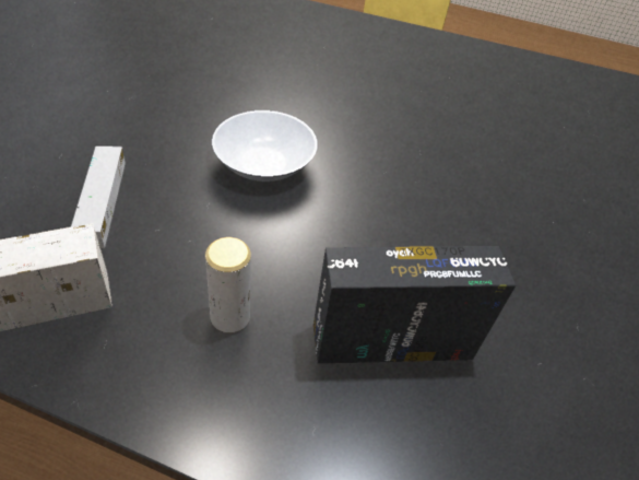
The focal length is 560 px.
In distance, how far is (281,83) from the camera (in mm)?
1144

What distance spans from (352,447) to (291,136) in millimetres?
554

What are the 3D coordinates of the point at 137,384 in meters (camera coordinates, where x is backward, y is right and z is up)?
(-0.664, -0.222, -0.175)

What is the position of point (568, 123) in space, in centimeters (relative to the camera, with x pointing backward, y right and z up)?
(-113.8, 49.0, 23.1)

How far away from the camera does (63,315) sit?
0.711 meters

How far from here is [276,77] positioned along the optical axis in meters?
1.160

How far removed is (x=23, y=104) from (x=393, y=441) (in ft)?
2.914

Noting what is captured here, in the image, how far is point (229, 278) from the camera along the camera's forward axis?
25.17 inches

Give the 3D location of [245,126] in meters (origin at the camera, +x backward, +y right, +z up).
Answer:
(-0.986, -0.133, 0.202)

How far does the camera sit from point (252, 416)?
65.3 cm

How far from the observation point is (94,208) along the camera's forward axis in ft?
2.639

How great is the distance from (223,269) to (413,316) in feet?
0.738

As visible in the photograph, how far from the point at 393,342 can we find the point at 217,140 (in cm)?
46.6

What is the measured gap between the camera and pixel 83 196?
0.819 metres

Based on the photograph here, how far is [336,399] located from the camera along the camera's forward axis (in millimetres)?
680

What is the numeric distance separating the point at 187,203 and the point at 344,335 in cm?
36.6

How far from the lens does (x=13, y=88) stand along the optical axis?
105.1 centimetres

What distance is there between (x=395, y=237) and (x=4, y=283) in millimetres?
549
